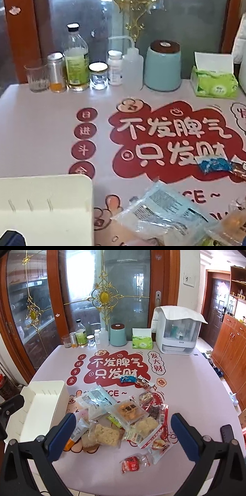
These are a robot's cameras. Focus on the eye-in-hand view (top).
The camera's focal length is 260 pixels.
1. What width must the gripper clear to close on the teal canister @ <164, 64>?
10.8cm
